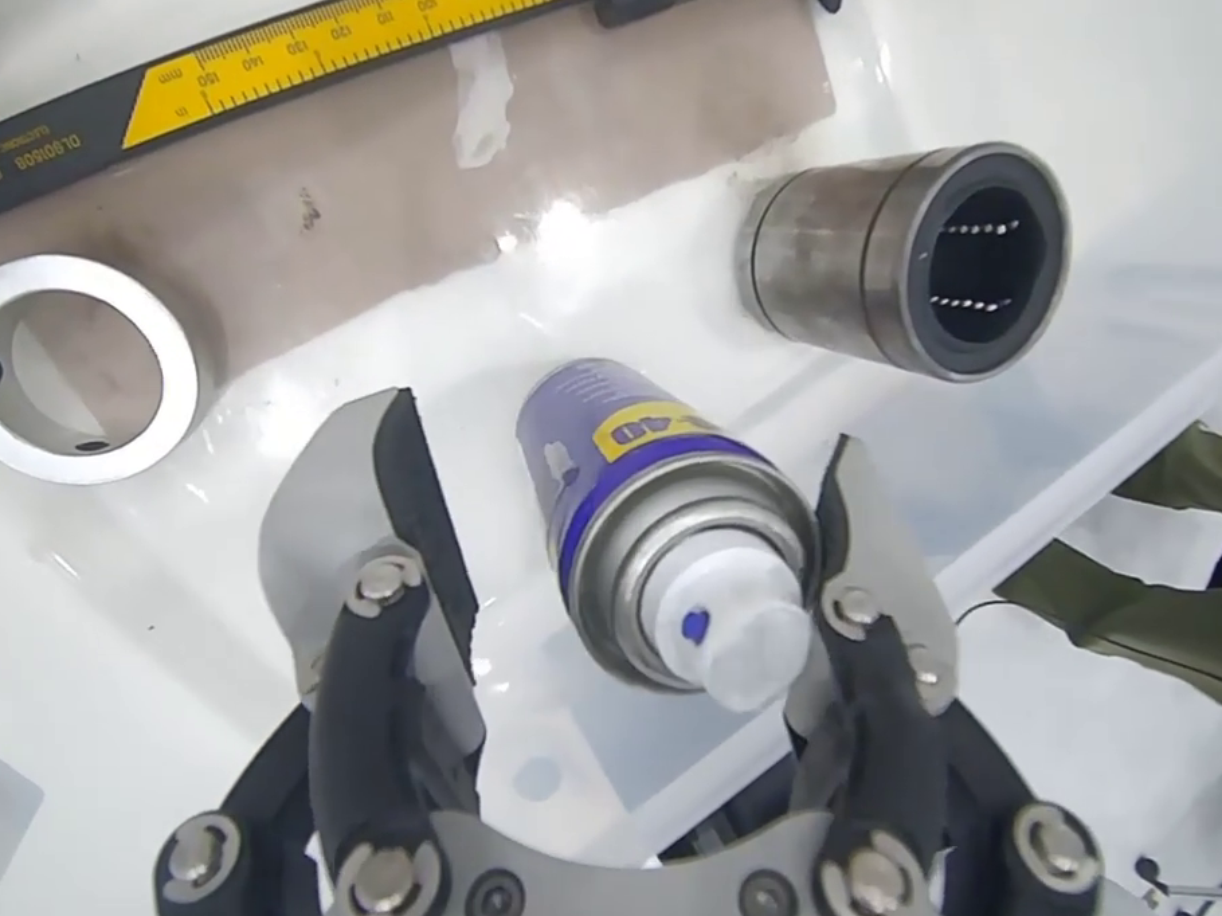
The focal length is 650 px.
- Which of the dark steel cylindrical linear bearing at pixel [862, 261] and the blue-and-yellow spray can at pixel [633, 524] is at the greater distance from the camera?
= dark steel cylindrical linear bearing
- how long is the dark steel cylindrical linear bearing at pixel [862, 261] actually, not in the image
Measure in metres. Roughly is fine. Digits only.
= 0.08
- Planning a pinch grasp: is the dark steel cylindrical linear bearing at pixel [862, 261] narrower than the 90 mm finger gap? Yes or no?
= Yes
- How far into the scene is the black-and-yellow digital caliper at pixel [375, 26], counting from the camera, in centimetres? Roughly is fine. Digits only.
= 14
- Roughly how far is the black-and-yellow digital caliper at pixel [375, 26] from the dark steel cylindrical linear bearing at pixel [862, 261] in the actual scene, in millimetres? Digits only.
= 121
